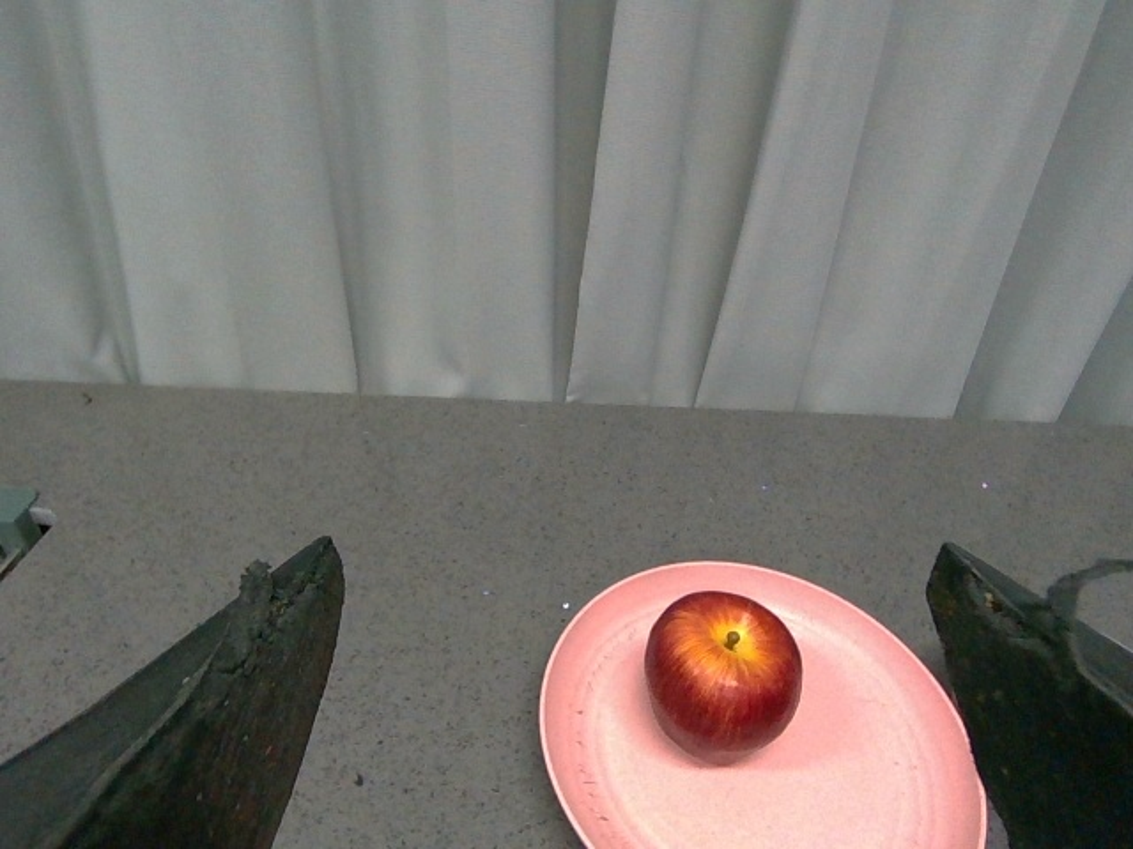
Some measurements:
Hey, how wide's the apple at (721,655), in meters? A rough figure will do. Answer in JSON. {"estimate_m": 0.08}
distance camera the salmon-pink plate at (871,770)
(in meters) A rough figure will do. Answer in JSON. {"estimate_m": 0.37}
